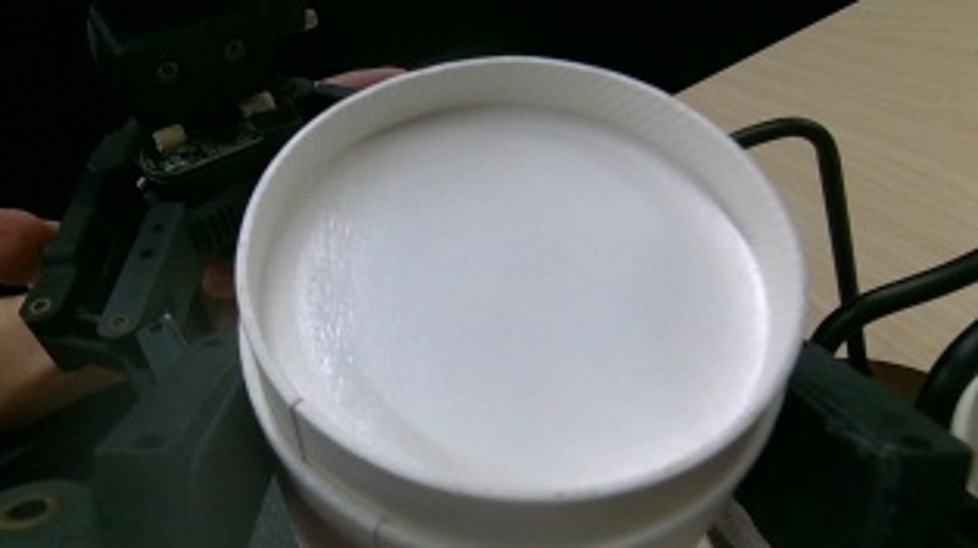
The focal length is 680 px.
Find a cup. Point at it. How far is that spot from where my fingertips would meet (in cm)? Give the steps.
Where the fingertips would meet: pixel (488, 362), depth: about 11.2 cm
Cup: pixel (509, 291), depth: about 7.4 cm
Forward = object depth - fingertip depth = 7.4 - 11.2 = -3.8 cm
Right of the fingertips: about -0.1 cm
Down from the fingertips: about -1.0 cm
Total distance = sqrt(forward^2 + right^2 + down^2) = sqrt((-3.8)^2 + (-0.1)^2 + (-1.0)^2) = 3.9 cm
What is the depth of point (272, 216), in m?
0.076
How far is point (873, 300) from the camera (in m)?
0.148
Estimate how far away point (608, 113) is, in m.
0.085
